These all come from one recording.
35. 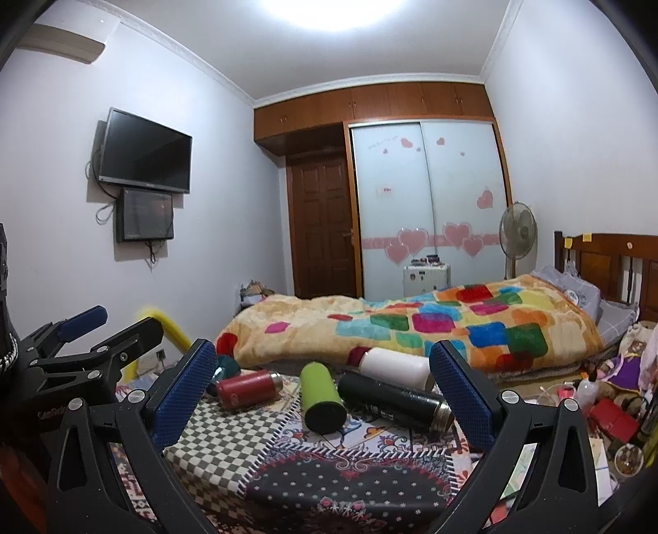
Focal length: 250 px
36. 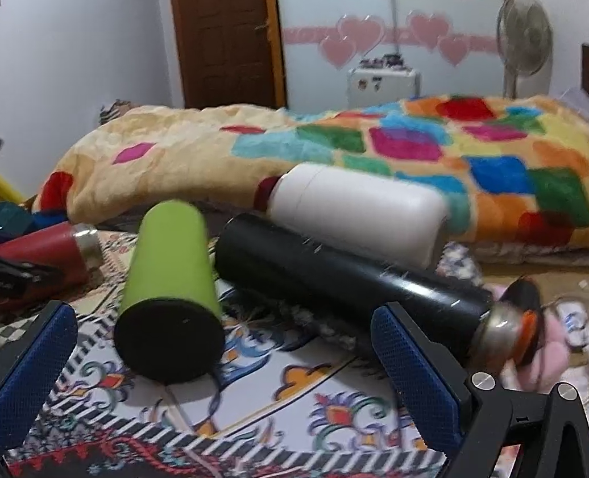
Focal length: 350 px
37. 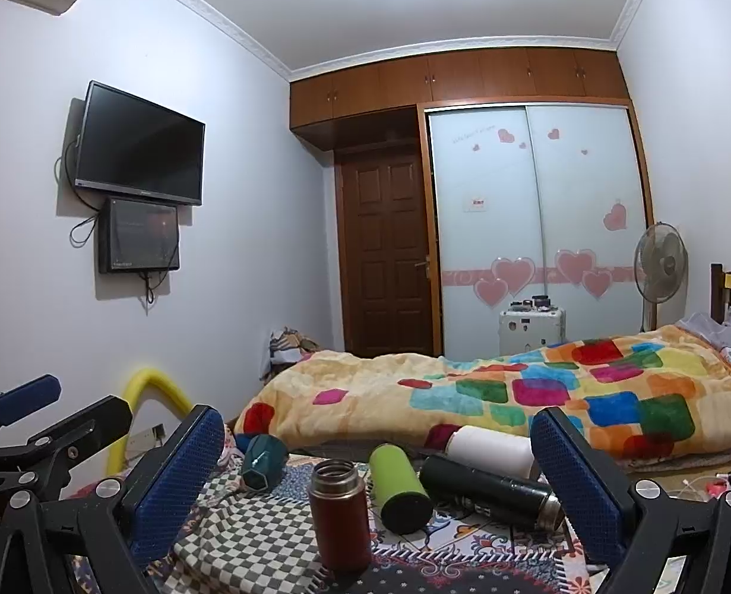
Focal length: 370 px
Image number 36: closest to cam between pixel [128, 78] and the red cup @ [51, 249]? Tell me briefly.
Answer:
The red cup @ [51, 249], it seems.
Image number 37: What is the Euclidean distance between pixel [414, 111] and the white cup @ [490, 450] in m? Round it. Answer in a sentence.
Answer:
I'd say 2.5 metres.
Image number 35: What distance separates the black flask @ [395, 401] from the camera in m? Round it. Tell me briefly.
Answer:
0.3 metres.
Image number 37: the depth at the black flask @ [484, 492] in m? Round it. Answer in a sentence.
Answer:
It's about 0.4 metres away.
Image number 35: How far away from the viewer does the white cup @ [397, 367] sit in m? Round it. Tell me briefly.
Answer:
Roughly 0.4 metres.
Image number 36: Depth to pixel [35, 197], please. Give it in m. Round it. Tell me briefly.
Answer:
Roughly 0.7 metres.
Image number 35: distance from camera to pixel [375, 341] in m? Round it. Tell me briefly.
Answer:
Depth: 0.7 metres.
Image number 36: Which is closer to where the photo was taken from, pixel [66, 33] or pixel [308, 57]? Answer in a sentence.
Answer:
It looks like pixel [66, 33] is nearer.
